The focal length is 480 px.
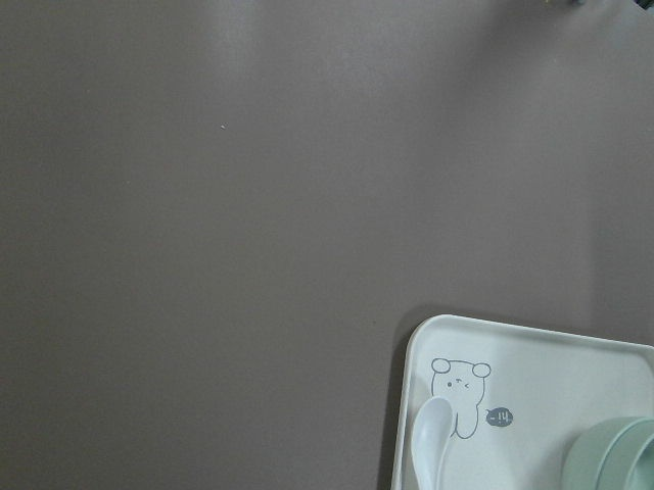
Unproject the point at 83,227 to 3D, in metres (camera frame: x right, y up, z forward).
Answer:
(-0.154, 0.013, 0.299)

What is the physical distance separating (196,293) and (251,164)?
0.100 metres

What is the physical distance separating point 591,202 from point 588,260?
5.9cm

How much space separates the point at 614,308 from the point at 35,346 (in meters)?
0.497

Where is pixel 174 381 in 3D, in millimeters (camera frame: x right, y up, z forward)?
(-100, -88, 311)

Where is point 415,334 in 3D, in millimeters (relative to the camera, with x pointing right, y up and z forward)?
(69, -68, 371)

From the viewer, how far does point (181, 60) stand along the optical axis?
1.086ft

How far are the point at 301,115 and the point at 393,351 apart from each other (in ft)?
0.644

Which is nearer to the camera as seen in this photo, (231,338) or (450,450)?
(231,338)

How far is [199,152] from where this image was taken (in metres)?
0.330

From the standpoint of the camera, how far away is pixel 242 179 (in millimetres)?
340

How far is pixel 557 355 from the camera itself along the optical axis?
43.6cm

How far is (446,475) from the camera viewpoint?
0.381 metres

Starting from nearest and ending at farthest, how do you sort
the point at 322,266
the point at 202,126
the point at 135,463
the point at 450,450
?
1. the point at 135,463
2. the point at 202,126
3. the point at 322,266
4. the point at 450,450

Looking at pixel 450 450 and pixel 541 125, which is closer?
pixel 450 450

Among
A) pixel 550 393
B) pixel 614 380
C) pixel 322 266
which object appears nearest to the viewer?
pixel 322 266

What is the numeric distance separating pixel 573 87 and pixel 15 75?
479 mm

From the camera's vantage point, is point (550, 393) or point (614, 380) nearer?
point (550, 393)

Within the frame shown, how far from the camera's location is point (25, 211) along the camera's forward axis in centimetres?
28.8

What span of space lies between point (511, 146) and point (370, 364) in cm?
24.0

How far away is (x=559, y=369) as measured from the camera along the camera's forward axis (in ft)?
1.429

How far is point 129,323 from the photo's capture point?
304 mm

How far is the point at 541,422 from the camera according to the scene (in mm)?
422
